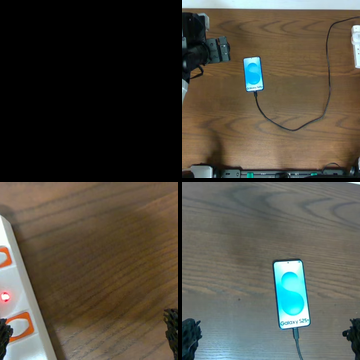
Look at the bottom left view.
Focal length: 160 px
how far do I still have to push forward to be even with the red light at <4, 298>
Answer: Close to 0.027 m.
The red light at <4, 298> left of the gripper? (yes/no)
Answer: Yes
